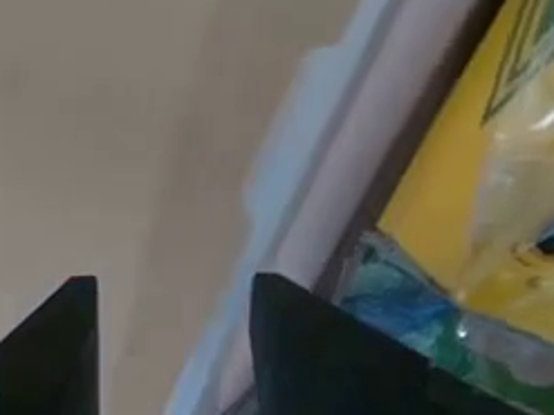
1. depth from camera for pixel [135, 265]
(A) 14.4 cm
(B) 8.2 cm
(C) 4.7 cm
A
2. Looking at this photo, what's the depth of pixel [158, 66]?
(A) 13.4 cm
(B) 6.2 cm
A
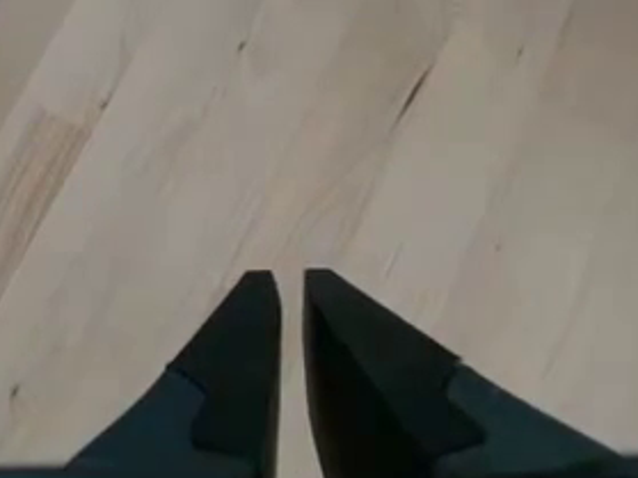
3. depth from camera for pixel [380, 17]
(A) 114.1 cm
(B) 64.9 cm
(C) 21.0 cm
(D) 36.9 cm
D
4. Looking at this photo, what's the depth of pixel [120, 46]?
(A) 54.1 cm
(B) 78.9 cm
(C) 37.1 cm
C
